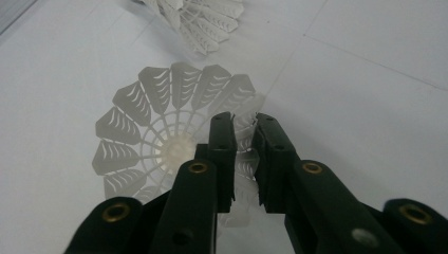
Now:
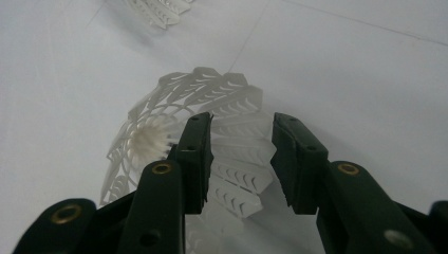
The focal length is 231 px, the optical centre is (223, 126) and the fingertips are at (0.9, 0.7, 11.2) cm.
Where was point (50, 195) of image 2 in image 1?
[93, 198]
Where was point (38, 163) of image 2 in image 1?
[83, 168]
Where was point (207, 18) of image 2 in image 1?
[244, 49]
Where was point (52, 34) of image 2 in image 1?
[98, 49]
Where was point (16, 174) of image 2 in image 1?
[63, 176]
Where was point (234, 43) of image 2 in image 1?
[268, 74]
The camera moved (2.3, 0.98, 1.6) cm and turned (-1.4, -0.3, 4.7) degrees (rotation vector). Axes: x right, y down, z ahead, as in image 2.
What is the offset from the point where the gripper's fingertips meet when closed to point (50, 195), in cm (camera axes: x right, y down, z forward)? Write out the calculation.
Match in image 1: (93, 198)
Lens distortion: small
Corrected for the turn = (93, 198) rotated by (1.4, 0.3, -4.7) degrees = (102, 202)
Parallax in x = 102 - 50 = 52 px
Pixels from centre = 102 - 223 = -121 px
Depth = (focal length · move right - pixels from centre · move ahead) / parallax = (231 · 2.3 - (-121) · 1.6) / 52 = (531.3 - (-193.6)) / 52 = 724.9 / 52 = 13.9 cm
Right of the camera ≈ -10.6 cm
Down from the camera ≈ 4.2 cm
From the fingertips = (right, down, depth) - fingertips = (-10.6, 4.2, 13.9) - (0.9, 0.7, 11.2) = (-11.5, 3.5, 2.7) cm
Would closing now pinch that exact spot? no
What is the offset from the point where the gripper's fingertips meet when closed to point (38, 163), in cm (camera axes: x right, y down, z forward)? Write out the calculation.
Match in image 1: (83, 168)
Lens distortion: small
Corrected for the turn = (83, 168) rotated by (1.4, 0.3, -4.7) degrees = (89, 173)
Parallax in x = 89 - 38 = 51 px
Pixels from centre = 89 - 223 = -134 px
Depth = (focal length · move right - pixels from centre · move ahead) / parallax = (231 · 2.3 - (-134) · 1.6) / 51 = (531.3 - (-214.4)) / 51 = 745.7 / 51 = 14.6 cm
Right of the camera ≈ -11.9 cm
Down from the camera ≈ 2.3 cm
From the fingertips = (right, down, depth) - fingertips = (-11.9, 2.3, 14.6) - (0.9, 0.7, 11.2) = (-12.8, 1.6, 3.4) cm
Would closing now pinch that exact spot? no
